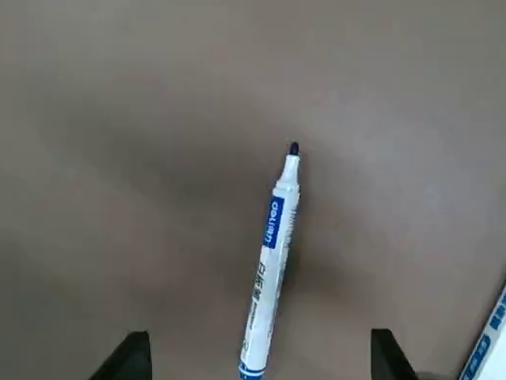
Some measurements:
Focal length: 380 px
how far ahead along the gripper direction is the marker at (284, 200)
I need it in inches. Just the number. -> 1.9
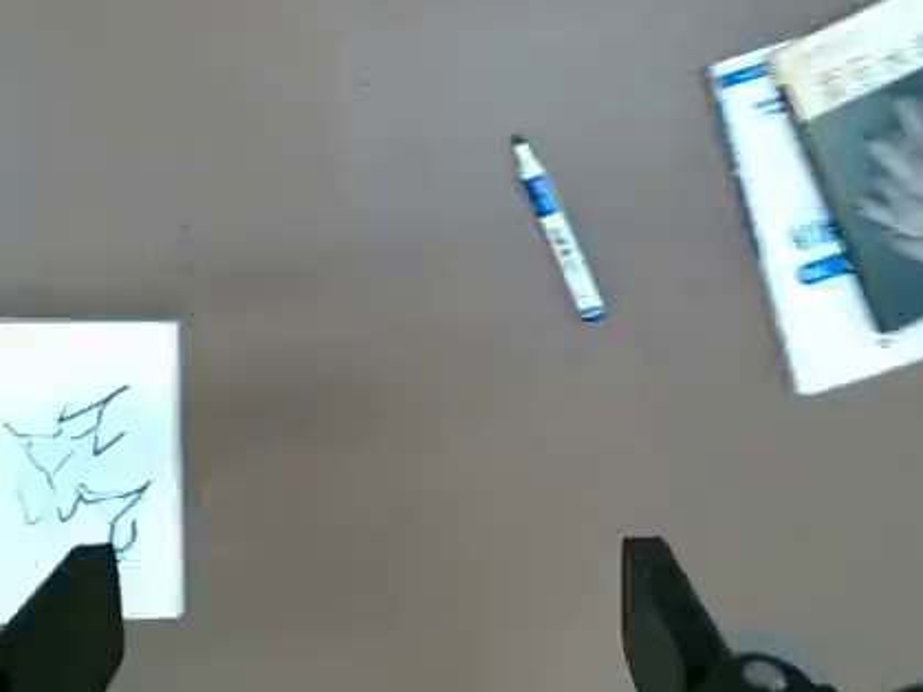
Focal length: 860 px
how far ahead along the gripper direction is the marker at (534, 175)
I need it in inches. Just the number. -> 16.8
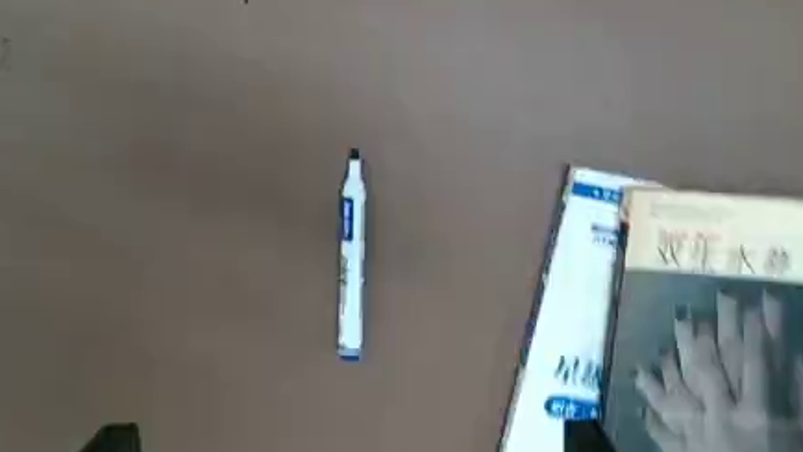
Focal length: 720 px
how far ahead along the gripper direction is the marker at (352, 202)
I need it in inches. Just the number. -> 11.9
